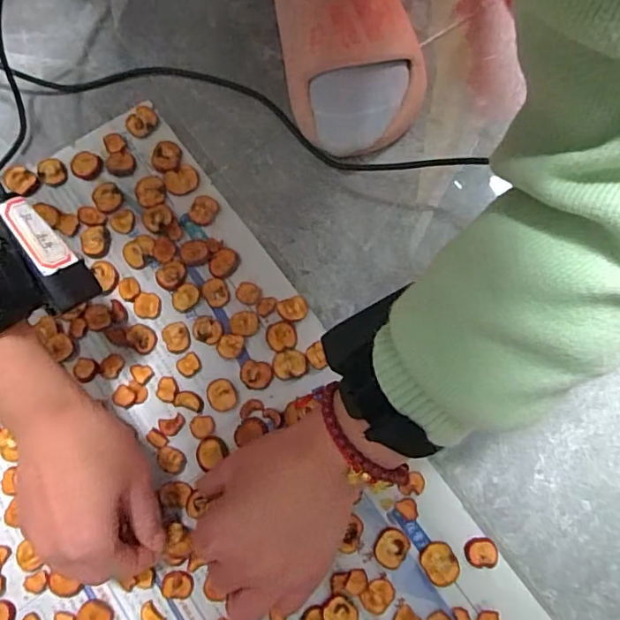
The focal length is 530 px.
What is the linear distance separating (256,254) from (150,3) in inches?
10.65

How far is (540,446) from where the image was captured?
376mm

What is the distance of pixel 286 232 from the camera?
42.2 cm

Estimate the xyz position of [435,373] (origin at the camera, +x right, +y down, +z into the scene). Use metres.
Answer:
(0.054, 0.027, 0.228)

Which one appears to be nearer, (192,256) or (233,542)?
(233,542)

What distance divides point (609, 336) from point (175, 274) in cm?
30.2

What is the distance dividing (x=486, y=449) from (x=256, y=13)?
1.364ft

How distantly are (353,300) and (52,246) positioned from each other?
0.21 meters

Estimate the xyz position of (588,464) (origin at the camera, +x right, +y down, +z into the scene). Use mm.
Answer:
(196, 109, 374)

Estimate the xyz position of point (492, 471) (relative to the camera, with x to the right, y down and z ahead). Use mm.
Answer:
(127, 113, 371)

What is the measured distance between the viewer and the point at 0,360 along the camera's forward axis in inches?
9.92

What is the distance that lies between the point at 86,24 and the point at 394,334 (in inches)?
16.91

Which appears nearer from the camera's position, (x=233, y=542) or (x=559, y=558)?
(x=233, y=542)

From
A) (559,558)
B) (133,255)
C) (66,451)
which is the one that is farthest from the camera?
(133,255)

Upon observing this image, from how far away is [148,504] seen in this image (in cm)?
31.1

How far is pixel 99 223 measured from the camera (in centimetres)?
41.7

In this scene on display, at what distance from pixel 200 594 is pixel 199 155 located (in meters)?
0.33

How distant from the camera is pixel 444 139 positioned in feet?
1.47

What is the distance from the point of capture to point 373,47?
1.337 feet

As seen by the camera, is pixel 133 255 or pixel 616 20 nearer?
pixel 616 20

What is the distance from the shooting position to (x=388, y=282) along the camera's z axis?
410 millimetres

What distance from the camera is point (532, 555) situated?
356 millimetres

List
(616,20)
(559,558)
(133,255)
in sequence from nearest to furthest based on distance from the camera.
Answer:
(616,20), (559,558), (133,255)
